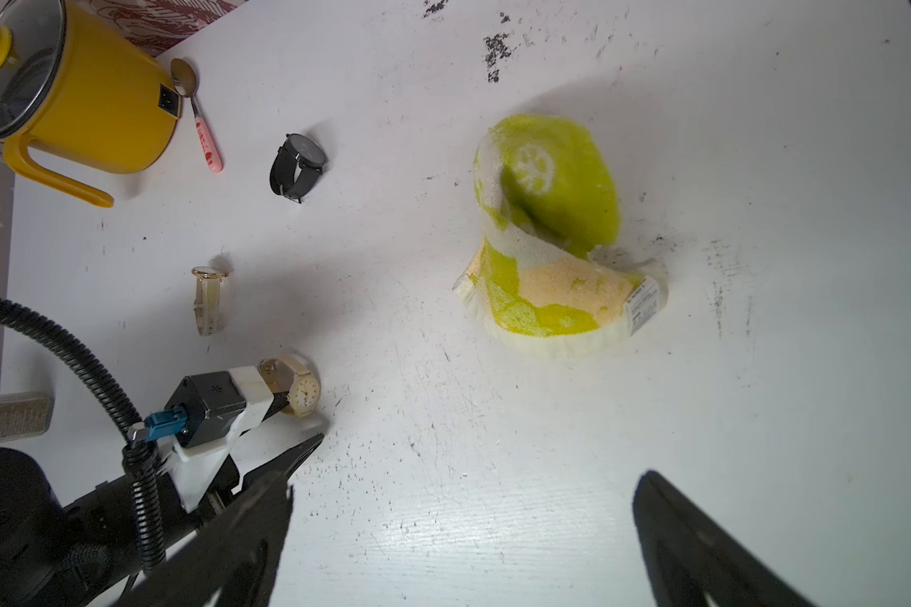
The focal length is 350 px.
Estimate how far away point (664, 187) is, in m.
0.279
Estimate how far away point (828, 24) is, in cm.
25.8
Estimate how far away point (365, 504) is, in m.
0.326
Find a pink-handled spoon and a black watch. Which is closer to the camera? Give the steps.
Pink-handled spoon: at (184, 77), depth ≈ 46.6 cm
Black watch: at (299, 155), depth ≈ 35.5 cm
Comparison: 35.5 < 46.6
Closer: black watch
